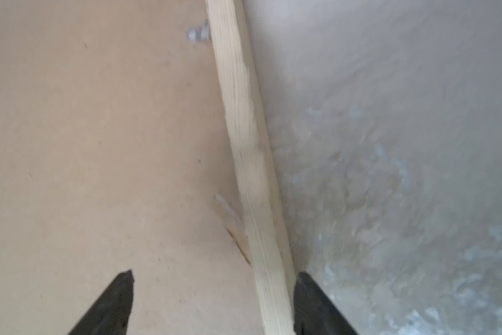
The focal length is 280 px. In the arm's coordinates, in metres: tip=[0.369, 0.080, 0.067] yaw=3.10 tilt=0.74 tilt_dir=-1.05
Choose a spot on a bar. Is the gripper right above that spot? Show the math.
Bar: pixel (245, 130)
Spot straight below the gripper: (250, 257)
Error right in the picture ≈ -0.002 m
Error up in the picture ≈ 0.060 m
Picture right, in the arm's axes = (cos(yaw), sin(yaw)) = (cos(3.10), sin(3.10)) = (-0.999, 0.042)
Picture up, in the arm's axes = (-sin(yaw), cos(yaw)) = (-0.042, -0.999)
Move = error right × picture right + error up × picture up = -0.002 × (-0.999, 0.042) + 0.060 × (-0.042, -0.999) = (-0.001, -0.060) m
Target = tip + move = (0.369, 0.080) + (-0.001, -0.060) = (0.368, 0.020) m
Distance to move = √((-0.001)² + (-0.060)²) = 0.060 m
Lined up (within 0.02 m)? 0.060 ≥ 0.02, so no
